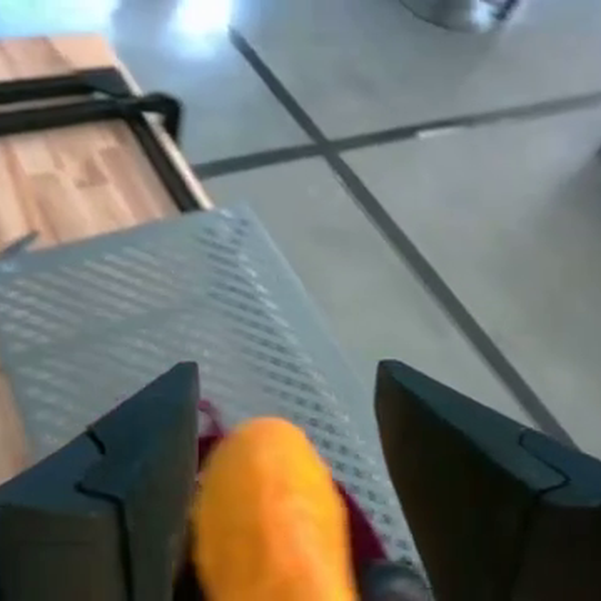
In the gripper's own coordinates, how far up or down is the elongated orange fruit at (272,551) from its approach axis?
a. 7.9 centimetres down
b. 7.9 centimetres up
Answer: a
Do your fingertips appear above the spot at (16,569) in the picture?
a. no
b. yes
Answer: b
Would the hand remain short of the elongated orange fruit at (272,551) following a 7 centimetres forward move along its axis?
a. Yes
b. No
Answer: b
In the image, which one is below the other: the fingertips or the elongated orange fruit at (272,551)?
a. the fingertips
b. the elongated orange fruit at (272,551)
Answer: b
